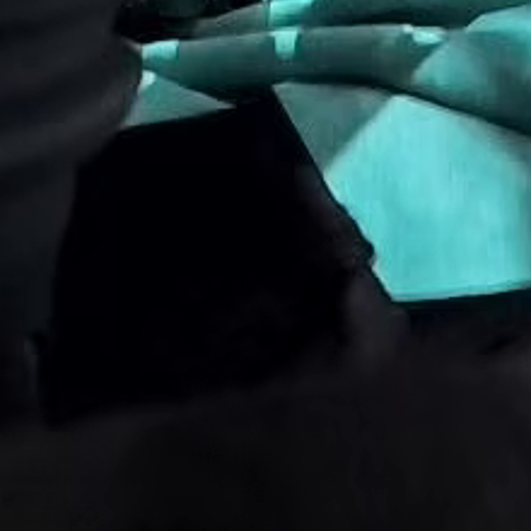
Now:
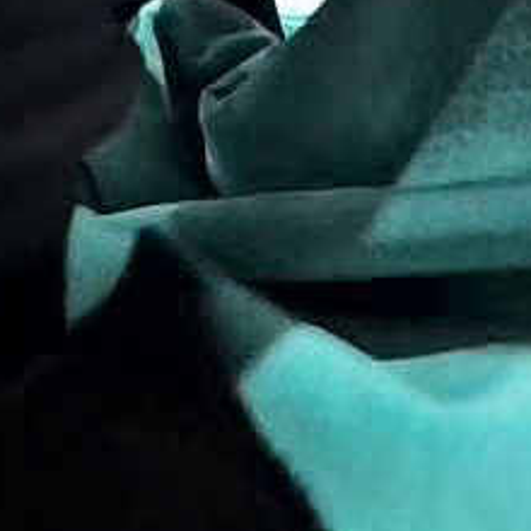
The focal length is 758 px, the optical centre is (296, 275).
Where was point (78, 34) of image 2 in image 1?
on the gripper
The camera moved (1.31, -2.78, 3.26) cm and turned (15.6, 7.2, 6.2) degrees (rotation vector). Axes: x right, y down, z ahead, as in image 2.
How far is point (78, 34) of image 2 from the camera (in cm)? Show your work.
Match in image 1: it moves with the camera, so can't triangulate
Depth ≈ 6.2 cm
